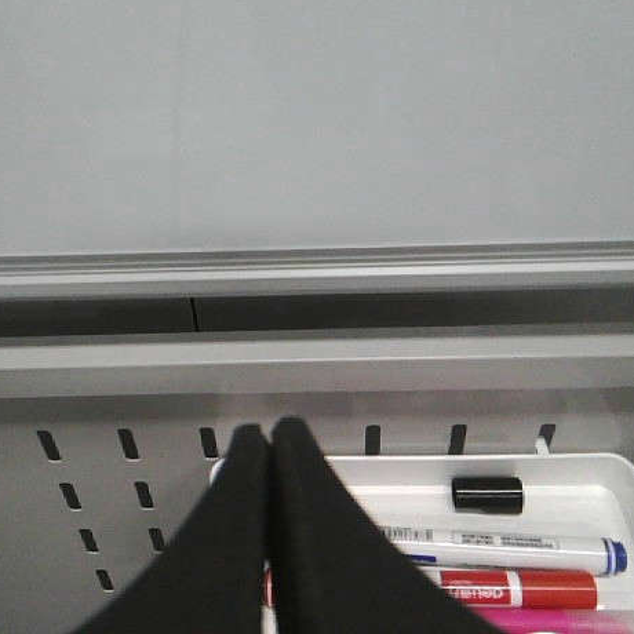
Report the depth value at the whiteboard seen at column 241, row 109. Measure in metres. Digits only. 0.225
Please tell me how long the loose black cap seen at column 487, row 494 is. Measure in metres. Digits only. 0.032
How far does the camera sit from the blue-capped marker seen at column 516, row 550? Measure in metres. Digits only. 0.301
I'd like to know the width of the loose black cap seen at column 487, row 494. Measure in metres. Digits only. 0.019
